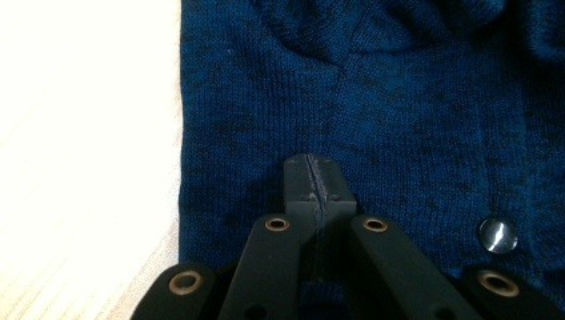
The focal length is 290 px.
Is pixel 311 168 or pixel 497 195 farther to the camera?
pixel 497 195

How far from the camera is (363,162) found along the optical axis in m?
0.11

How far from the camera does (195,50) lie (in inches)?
5.03

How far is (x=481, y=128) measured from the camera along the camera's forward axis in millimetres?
130

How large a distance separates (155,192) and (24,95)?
0.08 metres

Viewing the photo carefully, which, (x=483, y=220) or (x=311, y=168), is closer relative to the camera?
(x=311, y=168)

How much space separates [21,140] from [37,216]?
1.36 inches

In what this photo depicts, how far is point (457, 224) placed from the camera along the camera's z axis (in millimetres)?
111

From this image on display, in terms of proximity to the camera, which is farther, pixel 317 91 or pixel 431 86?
pixel 431 86

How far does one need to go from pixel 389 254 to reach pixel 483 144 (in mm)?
97

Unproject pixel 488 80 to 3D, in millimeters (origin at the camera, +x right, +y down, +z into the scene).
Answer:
(96, -37, 134)

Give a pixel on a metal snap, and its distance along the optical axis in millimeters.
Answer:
(499, 235), 107 millimeters

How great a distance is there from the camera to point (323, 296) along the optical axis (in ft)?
0.31

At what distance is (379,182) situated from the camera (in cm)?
10.6

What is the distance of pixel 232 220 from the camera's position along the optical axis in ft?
0.32

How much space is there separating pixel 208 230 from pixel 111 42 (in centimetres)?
9.8

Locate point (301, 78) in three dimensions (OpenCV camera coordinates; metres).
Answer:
(0.008, -0.036, 0.126)

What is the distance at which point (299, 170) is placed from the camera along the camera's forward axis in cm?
9.3
